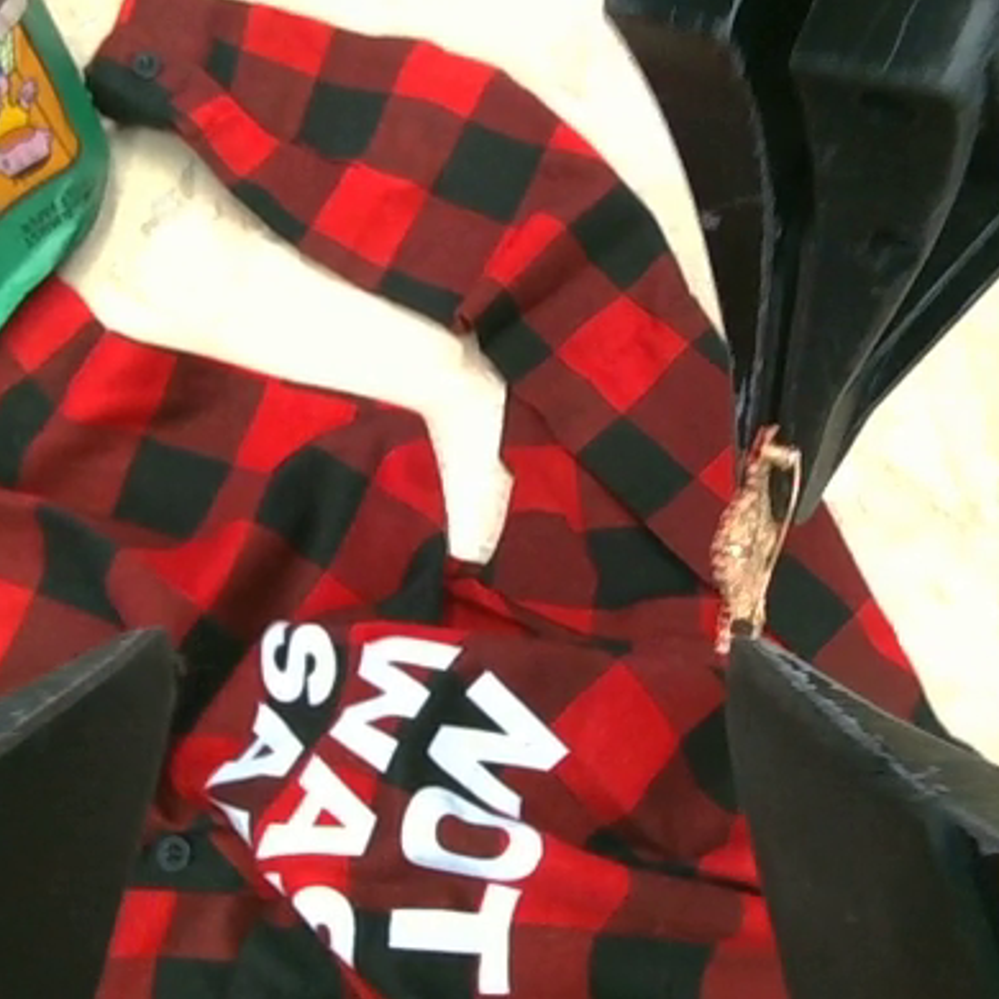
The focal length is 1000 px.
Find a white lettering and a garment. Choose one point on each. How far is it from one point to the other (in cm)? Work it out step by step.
White lettering: pixel (436, 805), depth ≈ 26.8 cm
Garment: pixel (446, 856), depth ≈ 26.5 cm
Difference in the image plane ≈ 1.3 cm
Depth difference = 26.8 - 26.5 = 0.3 cm
Total distance = sqrt(difference in the image plane^2 + depth difference^2) = sqrt(1.3^2 + 0.3^2) = 1.3 cm
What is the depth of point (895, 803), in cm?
8.8
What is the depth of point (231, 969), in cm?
32.7
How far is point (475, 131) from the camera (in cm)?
43.4
